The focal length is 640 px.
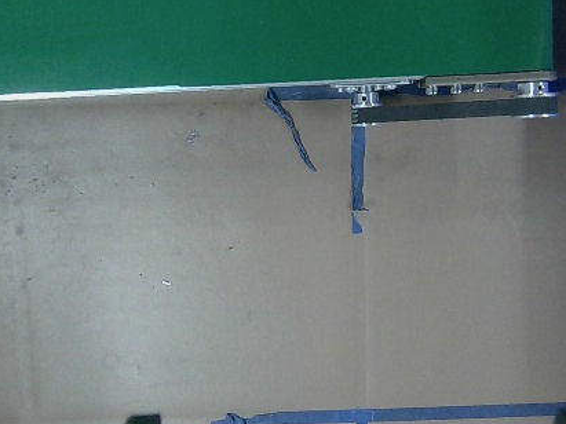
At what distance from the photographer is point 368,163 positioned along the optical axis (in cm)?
45.5

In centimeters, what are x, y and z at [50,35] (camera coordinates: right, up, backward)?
(-13.7, 10.5, -38.1)

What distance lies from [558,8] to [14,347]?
0.461 meters

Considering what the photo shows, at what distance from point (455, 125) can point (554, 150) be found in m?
0.074

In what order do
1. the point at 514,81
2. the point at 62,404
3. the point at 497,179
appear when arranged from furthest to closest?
the point at 62,404 > the point at 497,179 > the point at 514,81

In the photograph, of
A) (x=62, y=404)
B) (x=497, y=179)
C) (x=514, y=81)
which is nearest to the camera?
(x=514, y=81)

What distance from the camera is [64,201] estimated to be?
0.466m

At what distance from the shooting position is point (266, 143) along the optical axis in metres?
0.456

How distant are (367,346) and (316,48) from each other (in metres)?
0.223

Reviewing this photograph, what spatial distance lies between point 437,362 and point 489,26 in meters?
0.244

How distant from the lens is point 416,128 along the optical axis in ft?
1.478

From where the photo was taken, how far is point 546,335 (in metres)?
0.468

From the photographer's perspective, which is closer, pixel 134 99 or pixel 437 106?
pixel 437 106

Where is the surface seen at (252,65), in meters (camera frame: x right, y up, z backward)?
(-0.018, 0.087, -0.379)

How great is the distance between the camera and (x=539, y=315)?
0.466 meters

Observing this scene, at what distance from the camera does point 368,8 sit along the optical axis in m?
0.374

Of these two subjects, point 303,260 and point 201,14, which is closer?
point 201,14

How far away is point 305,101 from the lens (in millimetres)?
451

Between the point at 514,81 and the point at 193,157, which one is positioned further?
the point at 193,157

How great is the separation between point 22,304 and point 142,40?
223 millimetres

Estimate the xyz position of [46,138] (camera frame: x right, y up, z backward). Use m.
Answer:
(-0.168, 0.052, -0.460)

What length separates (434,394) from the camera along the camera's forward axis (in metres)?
0.477

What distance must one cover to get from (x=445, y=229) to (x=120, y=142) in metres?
0.241
